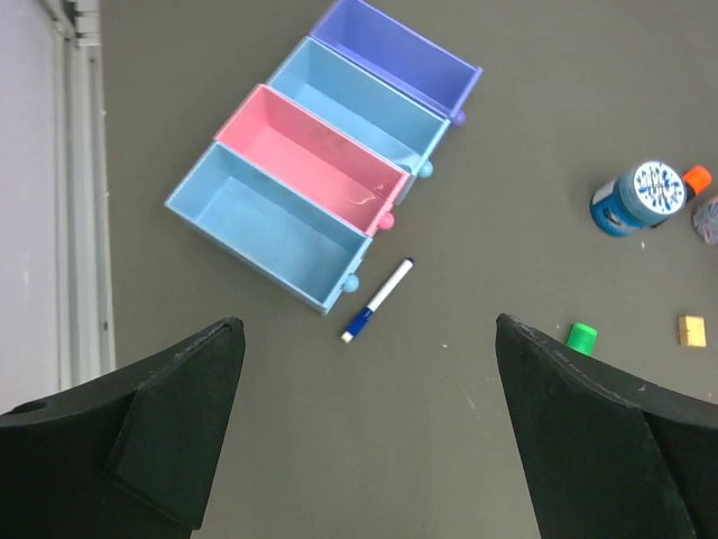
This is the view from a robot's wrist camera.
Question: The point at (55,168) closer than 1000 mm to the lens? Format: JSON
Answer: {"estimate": true}

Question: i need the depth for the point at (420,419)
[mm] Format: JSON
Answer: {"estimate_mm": 429}

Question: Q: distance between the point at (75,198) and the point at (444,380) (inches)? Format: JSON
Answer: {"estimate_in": 17.5}

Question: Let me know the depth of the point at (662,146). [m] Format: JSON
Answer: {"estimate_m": 0.557}

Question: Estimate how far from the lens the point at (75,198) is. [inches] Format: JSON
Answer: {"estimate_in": 18.8}

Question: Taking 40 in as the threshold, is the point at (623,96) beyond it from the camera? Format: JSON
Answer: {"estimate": false}

